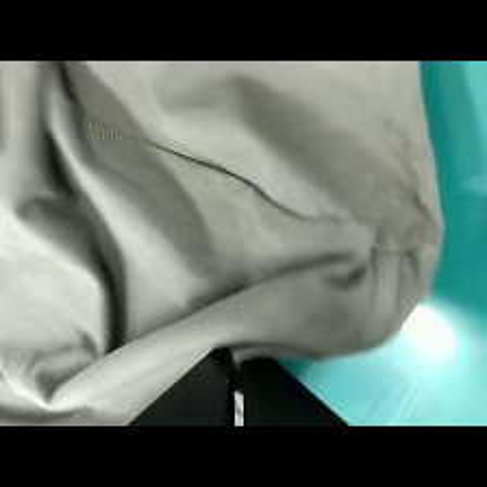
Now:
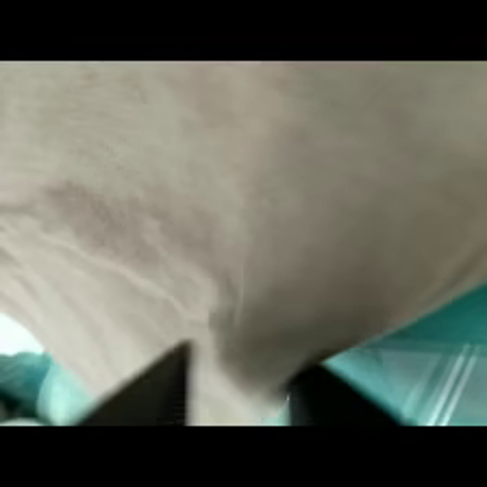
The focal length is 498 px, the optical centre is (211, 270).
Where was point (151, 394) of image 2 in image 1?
on the gripper
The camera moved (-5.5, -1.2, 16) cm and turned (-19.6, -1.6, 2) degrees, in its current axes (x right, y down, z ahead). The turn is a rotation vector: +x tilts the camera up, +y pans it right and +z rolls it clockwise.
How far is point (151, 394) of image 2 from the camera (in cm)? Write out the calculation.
In image 1: it moves with the camera, so can't triangulate
Depth ~ 14.3 cm
